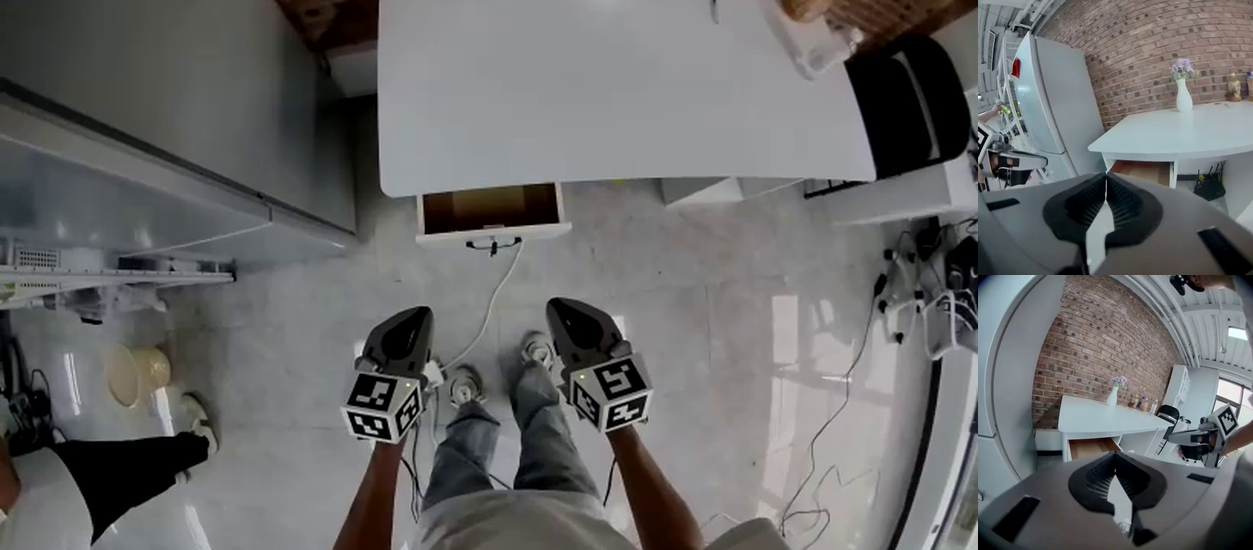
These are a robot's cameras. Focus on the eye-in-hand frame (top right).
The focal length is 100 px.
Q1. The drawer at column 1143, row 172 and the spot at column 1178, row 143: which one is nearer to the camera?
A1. The spot at column 1178, row 143 is in front.

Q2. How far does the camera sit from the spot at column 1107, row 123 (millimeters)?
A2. About 1054 mm.

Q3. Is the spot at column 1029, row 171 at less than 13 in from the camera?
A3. yes

